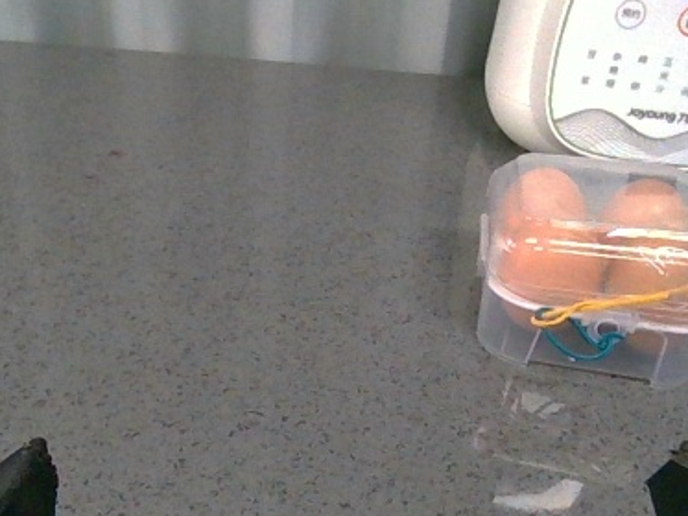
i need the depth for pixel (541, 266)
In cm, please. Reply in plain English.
Pixel (541, 266) lies at roughly 31.2 centimeters from the camera.
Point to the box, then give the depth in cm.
(609, 269), 30.9 centimeters
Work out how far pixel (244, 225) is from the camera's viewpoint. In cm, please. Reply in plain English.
Measured from the camera, pixel (244, 225) is 43.1 centimeters away.
